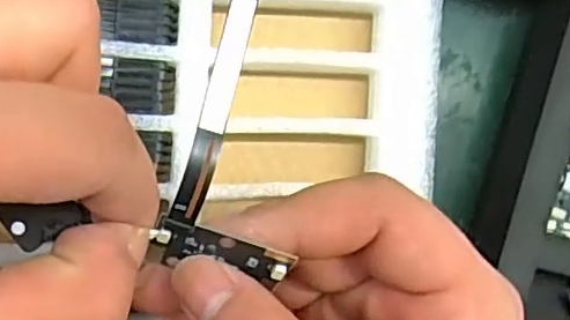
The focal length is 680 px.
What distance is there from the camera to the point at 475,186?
38.0 centimetres

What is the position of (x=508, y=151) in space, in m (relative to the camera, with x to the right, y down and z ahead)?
(0.111, -0.004, 0.363)

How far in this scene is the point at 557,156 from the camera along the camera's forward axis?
1.156ft

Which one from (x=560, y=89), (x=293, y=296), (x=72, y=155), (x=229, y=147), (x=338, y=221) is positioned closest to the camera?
(x=72, y=155)

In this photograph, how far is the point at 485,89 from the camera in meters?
0.38

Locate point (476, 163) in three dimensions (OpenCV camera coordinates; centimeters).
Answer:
(10.1, 0.2, 37.9)

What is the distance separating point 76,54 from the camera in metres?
0.14

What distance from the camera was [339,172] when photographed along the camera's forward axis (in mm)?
280

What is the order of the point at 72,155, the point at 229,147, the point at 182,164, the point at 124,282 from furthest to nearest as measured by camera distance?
the point at 229,147 → the point at 182,164 → the point at 124,282 → the point at 72,155

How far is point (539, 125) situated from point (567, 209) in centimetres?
5.1

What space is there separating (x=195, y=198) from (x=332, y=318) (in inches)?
2.61

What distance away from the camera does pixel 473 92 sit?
37.6 centimetres

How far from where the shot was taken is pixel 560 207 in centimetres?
37.0

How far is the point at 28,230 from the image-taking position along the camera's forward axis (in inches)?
5.90

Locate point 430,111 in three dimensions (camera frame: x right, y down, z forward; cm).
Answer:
(5.3, -1.8, 26.4)

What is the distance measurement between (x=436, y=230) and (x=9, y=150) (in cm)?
10.6

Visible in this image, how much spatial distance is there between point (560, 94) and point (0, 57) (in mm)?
290

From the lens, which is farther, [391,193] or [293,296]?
[293,296]

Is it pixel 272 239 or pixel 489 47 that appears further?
pixel 489 47

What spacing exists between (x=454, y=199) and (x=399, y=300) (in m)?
0.21

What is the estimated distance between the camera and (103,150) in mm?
130

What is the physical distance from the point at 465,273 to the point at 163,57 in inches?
5.12

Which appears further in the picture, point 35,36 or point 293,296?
point 293,296
